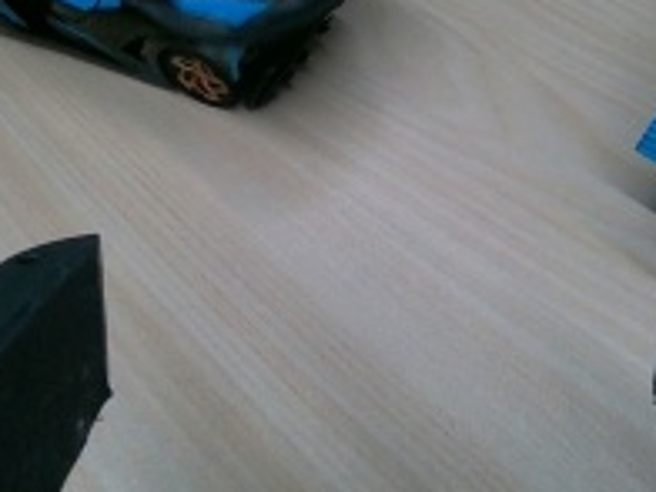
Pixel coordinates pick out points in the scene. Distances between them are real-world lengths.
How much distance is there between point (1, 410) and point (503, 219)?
5.08 inches

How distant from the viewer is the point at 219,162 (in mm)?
187

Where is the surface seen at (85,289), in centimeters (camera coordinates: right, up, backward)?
(-3.0, -0.5, -8.9)

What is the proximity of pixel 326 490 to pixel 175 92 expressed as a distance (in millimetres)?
120

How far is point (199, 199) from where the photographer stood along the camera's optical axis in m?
0.180

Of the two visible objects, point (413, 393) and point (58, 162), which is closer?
point (413, 393)

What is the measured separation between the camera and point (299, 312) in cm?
15.9

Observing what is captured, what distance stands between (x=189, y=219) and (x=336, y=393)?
58 millimetres

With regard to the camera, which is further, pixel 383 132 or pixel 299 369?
pixel 383 132

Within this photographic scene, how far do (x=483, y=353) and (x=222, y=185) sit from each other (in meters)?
0.076

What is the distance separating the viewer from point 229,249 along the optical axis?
6.68 inches

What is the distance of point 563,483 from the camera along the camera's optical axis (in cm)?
13.5

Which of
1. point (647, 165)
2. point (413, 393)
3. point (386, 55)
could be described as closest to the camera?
point (413, 393)

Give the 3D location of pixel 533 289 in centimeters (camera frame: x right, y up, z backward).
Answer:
(4.5, -0.9, -16.1)

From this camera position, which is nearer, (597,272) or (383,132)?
(597,272)

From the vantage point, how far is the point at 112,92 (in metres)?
0.205

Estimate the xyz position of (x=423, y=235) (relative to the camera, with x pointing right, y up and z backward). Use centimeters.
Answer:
(2.2, 0.2, -17.1)

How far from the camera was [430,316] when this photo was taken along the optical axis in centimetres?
15.8

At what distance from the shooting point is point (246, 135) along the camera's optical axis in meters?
0.193

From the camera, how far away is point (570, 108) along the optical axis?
0.196 metres

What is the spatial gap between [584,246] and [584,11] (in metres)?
0.092

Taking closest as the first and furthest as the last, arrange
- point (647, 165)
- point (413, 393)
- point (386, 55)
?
point (413, 393) → point (647, 165) → point (386, 55)
